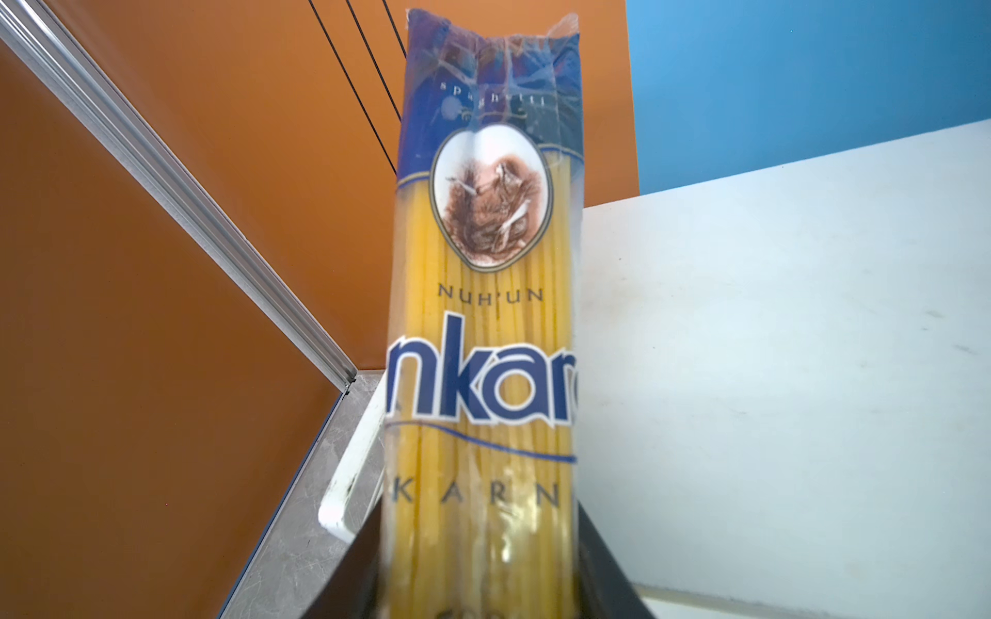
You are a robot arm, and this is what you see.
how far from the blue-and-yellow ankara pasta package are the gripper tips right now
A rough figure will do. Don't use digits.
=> four centimetres
